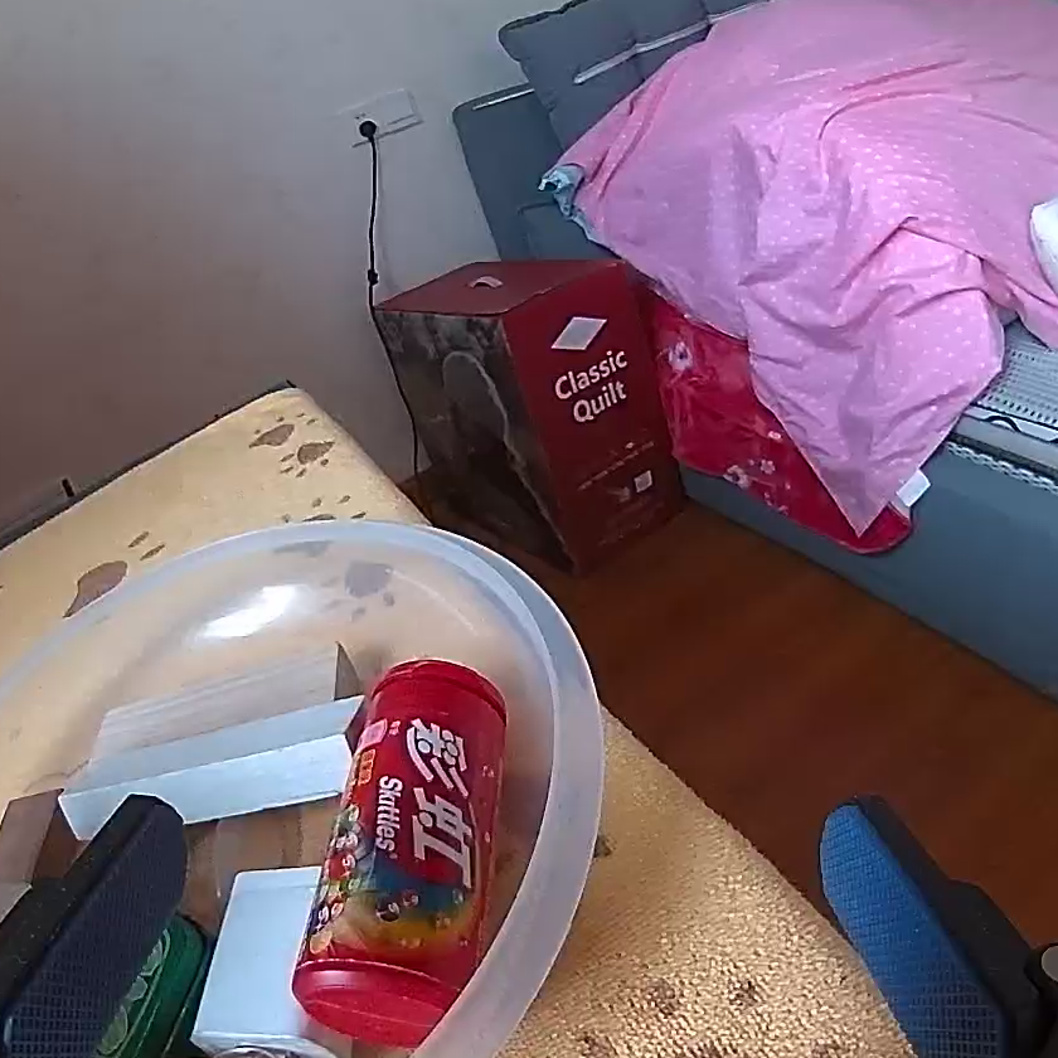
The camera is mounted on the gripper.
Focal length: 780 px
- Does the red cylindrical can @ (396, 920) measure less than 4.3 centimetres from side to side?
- Yes.
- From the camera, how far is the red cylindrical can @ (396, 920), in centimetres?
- 12.7 centimetres, roughly.
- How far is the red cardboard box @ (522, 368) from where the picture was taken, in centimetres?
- Looks like 121.9 centimetres.
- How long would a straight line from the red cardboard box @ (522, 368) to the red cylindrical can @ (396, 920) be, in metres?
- About 1.162 metres apart.
